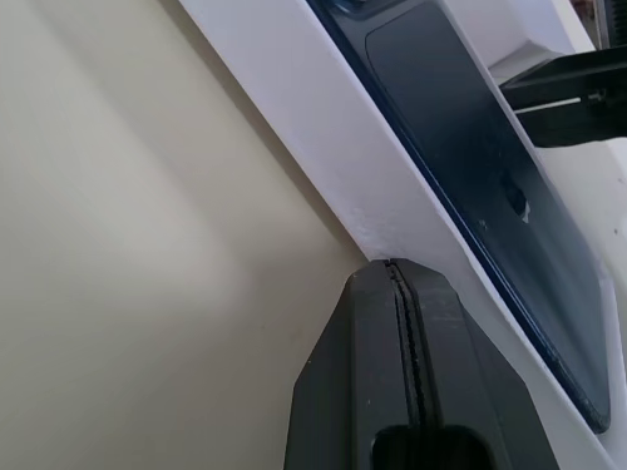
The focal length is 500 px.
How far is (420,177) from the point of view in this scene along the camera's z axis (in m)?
0.089

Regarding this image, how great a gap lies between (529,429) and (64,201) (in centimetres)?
7.2

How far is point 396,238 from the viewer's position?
9.3 cm

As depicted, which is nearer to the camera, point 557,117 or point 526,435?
point 526,435

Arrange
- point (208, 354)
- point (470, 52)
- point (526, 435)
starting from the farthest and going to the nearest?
point (470, 52), point (208, 354), point (526, 435)

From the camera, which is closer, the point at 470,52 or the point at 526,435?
the point at 526,435

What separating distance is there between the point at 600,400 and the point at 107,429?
10.9 cm

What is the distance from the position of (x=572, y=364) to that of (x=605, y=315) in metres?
0.056

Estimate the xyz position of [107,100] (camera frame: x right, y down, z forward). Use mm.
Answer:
(-36, -23, 87)

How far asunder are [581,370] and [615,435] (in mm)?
23

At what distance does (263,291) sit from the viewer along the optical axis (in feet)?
0.311

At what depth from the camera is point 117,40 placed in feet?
0.305

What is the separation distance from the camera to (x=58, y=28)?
0.085 meters

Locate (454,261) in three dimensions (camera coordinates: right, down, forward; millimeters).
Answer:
(27, 5, 92)

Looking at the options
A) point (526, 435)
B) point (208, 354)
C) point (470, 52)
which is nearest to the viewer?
point (526, 435)

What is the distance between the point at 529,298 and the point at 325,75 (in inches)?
2.49

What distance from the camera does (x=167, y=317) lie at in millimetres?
79

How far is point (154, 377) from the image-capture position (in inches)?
2.95

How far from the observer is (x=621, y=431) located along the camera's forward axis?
121 mm

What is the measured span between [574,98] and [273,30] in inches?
5.45

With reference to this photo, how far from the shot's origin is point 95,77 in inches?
3.44

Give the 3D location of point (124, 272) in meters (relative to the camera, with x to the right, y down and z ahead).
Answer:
(-0.029, 0.006, 0.078)

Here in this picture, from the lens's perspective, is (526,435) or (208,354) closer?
(526,435)
